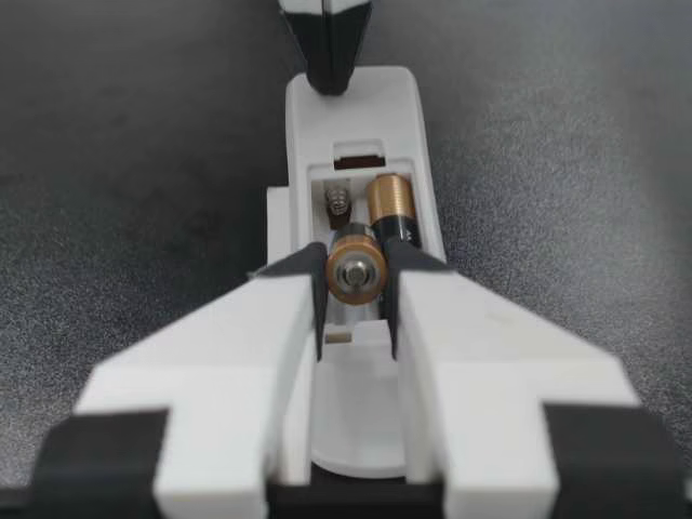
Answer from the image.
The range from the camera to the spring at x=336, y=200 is 21 centimetres.
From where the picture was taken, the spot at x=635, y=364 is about 19 centimetres away.
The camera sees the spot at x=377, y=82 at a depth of 23 centimetres.
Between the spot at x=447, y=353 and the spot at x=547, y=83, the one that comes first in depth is the spot at x=447, y=353.
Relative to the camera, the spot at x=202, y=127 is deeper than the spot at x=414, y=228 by 6 centimetres.
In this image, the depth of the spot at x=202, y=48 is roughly 28 centimetres.
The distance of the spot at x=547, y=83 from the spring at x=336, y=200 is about 11 centimetres.
